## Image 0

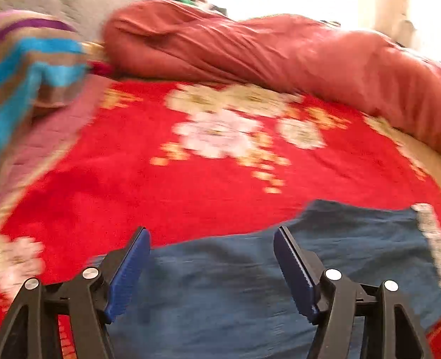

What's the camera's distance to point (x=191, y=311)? Estimated at 173 millimeters.
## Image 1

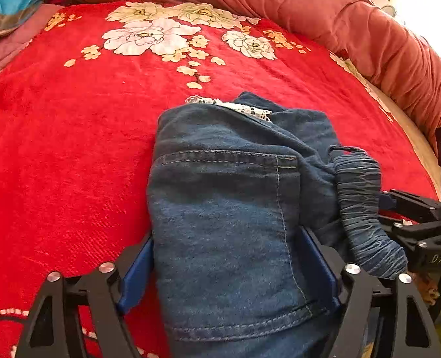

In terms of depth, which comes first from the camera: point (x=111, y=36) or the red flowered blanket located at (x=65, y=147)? I'd say the red flowered blanket located at (x=65, y=147).
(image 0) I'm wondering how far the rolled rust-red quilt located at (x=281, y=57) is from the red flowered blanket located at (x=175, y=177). I'd say 476 millimeters.
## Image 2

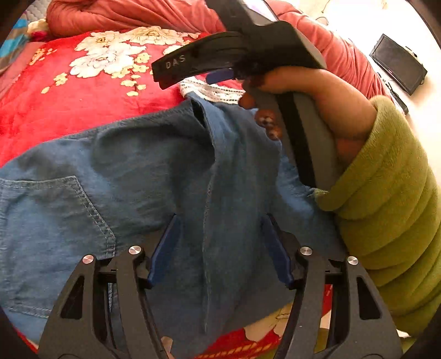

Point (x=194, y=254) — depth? Roughly 111 millimeters.
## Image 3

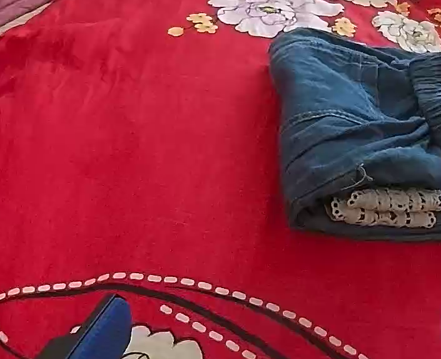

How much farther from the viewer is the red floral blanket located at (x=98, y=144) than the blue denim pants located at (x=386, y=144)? My estimate is 65 millimeters.
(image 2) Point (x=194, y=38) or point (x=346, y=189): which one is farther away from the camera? It's point (x=194, y=38).
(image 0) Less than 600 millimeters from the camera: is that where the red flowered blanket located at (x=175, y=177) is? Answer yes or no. yes
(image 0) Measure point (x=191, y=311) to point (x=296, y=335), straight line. ~106 millimeters
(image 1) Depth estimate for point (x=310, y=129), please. Looks like 180 millimeters.
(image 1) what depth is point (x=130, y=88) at It's roughly 176 millimeters from the lens.
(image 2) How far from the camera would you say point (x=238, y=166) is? The depth is 147 millimeters.
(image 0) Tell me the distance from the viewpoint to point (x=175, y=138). Close to 393 millimeters.
